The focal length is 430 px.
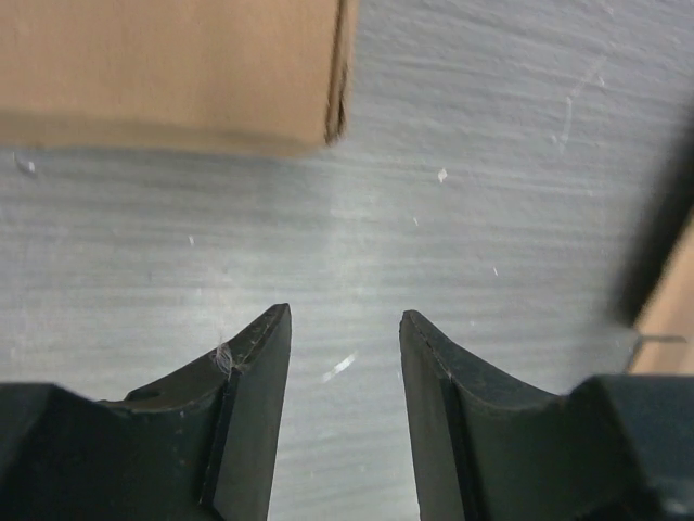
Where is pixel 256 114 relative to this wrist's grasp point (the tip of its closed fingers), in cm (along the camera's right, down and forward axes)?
(-2.5, -6.1, -2.4)

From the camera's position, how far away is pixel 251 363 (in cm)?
9.3

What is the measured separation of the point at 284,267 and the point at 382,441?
5.70 inches

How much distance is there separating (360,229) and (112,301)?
0.12 metres

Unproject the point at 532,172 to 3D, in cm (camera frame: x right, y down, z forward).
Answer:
(10.7, -5.2, 24.5)

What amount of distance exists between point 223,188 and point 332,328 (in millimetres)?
96

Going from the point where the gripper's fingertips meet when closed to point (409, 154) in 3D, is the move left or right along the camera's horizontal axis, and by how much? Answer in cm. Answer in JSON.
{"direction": "right", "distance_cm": 3.4}

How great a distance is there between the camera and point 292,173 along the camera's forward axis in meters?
0.20

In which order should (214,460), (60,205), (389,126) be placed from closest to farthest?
1. (214,460)
2. (60,205)
3. (389,126)

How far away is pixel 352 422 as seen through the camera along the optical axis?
0.27m

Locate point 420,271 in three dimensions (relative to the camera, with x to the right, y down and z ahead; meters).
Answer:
(0.042, 0.005, 0.242)

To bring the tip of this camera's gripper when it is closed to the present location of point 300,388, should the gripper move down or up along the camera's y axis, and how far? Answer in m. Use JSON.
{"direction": "down", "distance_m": 0.055}

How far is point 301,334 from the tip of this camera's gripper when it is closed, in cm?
8.7

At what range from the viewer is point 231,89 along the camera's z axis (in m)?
0.12

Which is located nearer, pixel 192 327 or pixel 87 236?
pixel 87 236

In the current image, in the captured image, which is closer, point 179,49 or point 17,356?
point 179,49

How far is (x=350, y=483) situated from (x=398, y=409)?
2.47 inches

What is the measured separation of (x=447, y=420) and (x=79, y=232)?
0.554 ft

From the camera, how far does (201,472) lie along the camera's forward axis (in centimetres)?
6.3

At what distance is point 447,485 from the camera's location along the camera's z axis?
7.8 centimetres

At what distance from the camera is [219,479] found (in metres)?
0.07

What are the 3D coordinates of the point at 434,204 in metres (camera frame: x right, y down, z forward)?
(0.047, -0.031, 0.230)

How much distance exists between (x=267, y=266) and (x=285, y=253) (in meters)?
0.01

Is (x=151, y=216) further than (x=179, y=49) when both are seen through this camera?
Yes

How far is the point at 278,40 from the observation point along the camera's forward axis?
0.398ft

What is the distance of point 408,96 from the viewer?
20.3 cm

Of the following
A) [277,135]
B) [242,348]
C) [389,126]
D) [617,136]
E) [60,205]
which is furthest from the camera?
[617,136]
